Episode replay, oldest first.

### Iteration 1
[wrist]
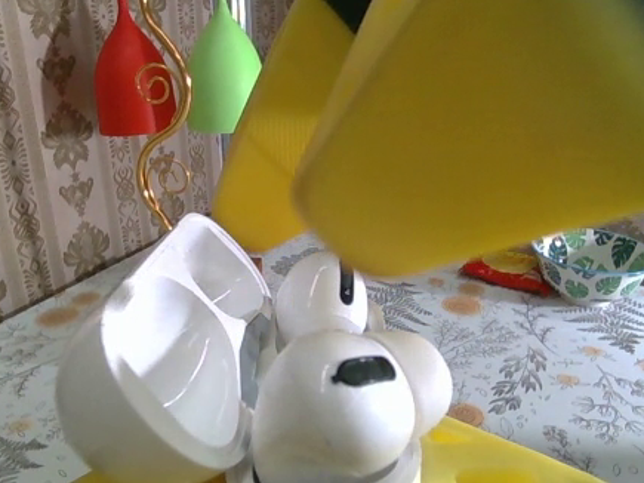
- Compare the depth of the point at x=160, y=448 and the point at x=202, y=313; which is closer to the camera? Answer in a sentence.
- It looks like the point at x=160, y=448 is nearer.

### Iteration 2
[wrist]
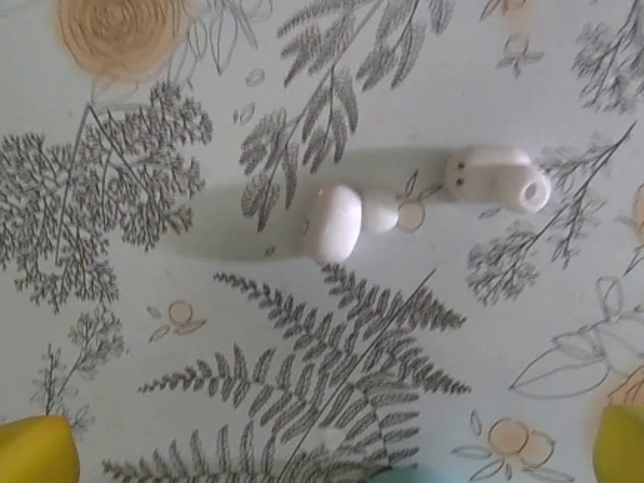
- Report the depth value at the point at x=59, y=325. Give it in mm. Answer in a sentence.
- I'd estimate 180 millimeters.
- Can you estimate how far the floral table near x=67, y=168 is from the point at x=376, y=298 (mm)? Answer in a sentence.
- I get 101 millimeters.
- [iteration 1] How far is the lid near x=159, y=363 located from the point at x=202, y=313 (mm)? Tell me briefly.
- Somewhere around 15 millimeters.

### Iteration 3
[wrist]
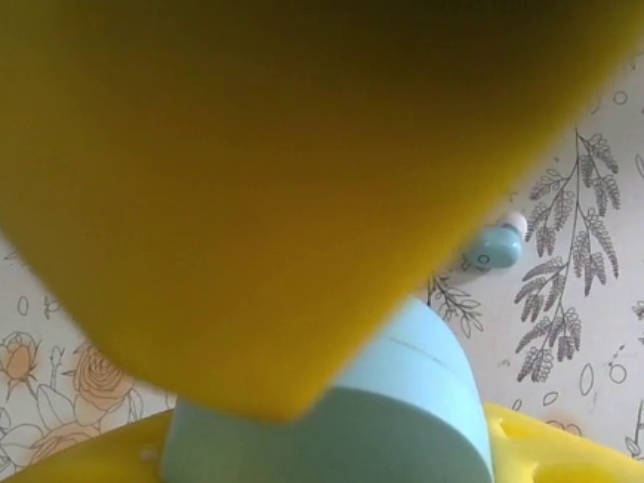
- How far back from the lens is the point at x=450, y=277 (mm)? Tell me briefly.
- 225 millimeters or so.
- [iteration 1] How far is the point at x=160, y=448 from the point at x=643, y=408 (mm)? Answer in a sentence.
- That's roughly 490 millimeters.
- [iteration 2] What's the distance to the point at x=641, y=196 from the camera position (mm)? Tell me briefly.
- Estimated at 148 millimeters.
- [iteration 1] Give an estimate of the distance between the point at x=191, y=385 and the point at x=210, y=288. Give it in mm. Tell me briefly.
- Around 30 millimeters.
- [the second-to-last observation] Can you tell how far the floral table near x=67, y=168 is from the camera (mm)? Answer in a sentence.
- It's about 175 millimeters away.
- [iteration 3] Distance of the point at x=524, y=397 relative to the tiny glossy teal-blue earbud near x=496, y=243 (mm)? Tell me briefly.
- About 56 millimeters, straight-line.
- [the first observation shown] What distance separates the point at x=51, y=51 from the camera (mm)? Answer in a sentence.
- It's roughly 588 millimeters from the lens.
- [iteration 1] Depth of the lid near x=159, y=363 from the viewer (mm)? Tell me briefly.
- Somewhere near 60 millimeters.
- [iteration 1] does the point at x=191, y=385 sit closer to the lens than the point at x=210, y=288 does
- Yes.
